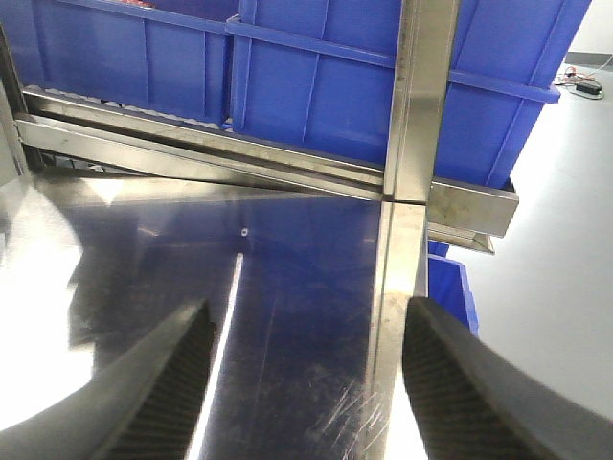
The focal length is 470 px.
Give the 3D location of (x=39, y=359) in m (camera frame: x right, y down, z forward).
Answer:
(-0.232, 0.126, 0.415)

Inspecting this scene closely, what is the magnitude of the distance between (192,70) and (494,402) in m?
0.77

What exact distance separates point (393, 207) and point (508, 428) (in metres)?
0.59

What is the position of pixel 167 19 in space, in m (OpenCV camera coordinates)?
(-0.210, -0.292, 0.718)

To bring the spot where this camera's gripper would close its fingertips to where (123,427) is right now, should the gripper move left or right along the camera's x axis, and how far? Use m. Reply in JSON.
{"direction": "left", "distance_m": 0.025}

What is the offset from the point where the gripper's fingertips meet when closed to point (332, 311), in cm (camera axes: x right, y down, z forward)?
(2.5, 6.6, 35.0)

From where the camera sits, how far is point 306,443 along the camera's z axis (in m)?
0.35

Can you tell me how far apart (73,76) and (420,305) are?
34.00 inches

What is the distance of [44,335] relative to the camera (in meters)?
0.44

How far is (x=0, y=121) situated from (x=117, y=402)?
2.612ft

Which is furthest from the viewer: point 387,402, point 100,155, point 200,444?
point 100,155

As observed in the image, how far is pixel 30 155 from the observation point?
2.506 ft

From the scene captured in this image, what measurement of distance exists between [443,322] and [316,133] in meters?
0.66

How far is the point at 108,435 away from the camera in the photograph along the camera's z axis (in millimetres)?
63

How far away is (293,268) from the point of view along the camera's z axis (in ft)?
1.75

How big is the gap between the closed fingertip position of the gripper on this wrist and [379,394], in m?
0.30

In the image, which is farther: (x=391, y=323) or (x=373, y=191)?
(x=373, y=191)

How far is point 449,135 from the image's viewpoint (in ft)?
2.31

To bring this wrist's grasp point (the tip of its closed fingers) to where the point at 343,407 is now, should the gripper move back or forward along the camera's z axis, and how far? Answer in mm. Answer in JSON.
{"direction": "forward", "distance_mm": 257}

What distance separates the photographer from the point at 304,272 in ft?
1.72

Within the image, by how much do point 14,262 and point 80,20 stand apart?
427 millimetres

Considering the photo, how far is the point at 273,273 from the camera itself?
1.716 feet

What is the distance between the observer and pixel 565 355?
1.35m

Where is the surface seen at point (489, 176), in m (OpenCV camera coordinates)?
(0.274, -0.057, 0.719)

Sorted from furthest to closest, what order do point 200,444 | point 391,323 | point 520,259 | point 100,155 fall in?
point 520,259 → point 100,155 → point 391,323 → point 200,444

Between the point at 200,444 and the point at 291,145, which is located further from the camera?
the point at 291,145

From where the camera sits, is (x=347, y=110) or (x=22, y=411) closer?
(x=22, y=411)
